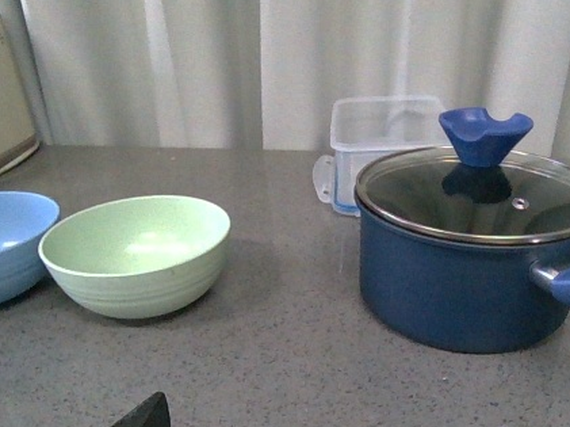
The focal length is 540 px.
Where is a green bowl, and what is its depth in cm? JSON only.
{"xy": [138, 256], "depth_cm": 45.1}
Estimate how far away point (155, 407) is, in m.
0.09
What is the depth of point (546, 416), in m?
0.31
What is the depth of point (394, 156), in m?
0.43
